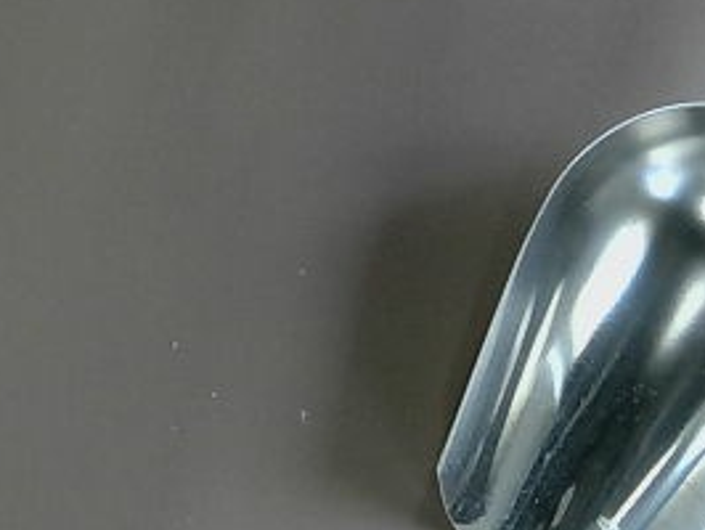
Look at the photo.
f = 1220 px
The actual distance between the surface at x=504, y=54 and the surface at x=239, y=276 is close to 11cm.
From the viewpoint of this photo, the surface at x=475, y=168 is 38cm away.
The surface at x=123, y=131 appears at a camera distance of 37cm.
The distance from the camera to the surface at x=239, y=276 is 37cm.
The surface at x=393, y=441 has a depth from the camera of 37cm.
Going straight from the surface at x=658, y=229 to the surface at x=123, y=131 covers 16cm.
